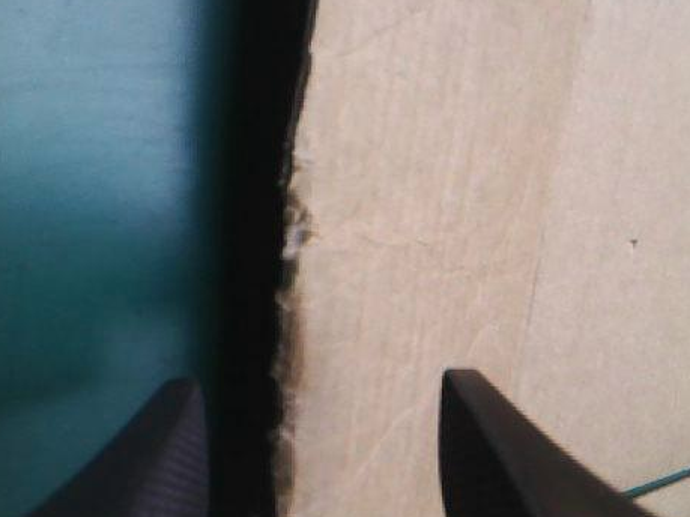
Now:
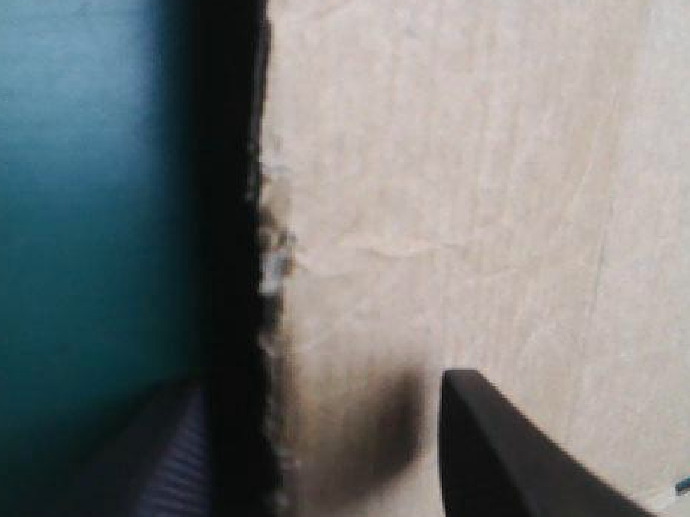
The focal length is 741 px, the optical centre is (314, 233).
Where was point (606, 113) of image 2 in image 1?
[537, 159]
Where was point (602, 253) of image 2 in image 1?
[535, 276]
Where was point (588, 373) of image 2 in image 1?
[525, 381]
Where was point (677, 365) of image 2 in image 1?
[601, 384]
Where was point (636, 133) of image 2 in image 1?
[562, 179]
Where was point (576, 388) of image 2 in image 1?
[515, 393]
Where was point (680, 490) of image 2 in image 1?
hidden
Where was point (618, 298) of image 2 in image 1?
[550, 317]
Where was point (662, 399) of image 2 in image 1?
[589, 413]
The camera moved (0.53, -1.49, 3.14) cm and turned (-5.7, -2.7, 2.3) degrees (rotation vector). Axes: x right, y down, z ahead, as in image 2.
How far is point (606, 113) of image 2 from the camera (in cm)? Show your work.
Match in image 1: (537, 159)
Lens distortion: small
Corrected for the turn = (537, 159) rotated by (5.7, 2.7, -2.3) degrees = (575, 72)
Shift in y = 72 - 113 = -41 px
Pixels from centre = 72 - 233 = -161 px
Depth = (focal length · move down - pixels from centre · move ahead) / shift = (741 · (-1.49) - (-161) · 3.14) / (-41) = (-1104.09 - (-505.54)) / (-41) = -598.55 / (-41) = 14.6 cm
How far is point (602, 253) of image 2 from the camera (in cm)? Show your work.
Match in image 1: (535, 276)
Lens distortion: small
Corrected for the turn = (535, 276) rotated by (5.7, 2.7, -2.3) degrees = (574, 193)
Shift in y = 193 - 253 = -60 px
Pixels from centre = 193 - 233 = -40 px
Depth = (focal length · move down - pixels from centre · move ahead) / shift = (741 · (-1.49) - (-40) · 3.14) / (-60) = (-1104.09 - (-125.6)) / (-60) = -978.49 / (-60) = 16.3 cm
